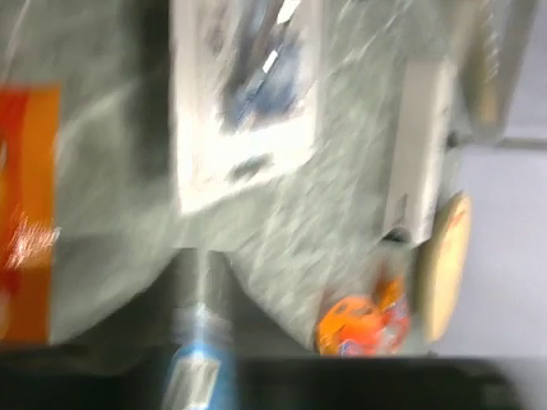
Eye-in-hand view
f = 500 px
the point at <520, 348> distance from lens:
31.2 inches
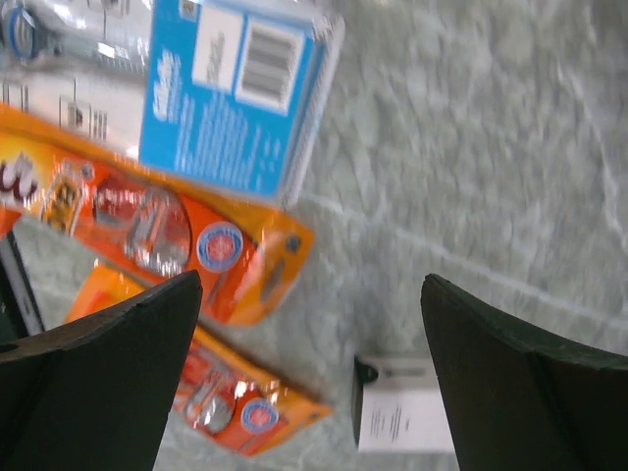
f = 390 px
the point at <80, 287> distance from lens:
9.7 inches
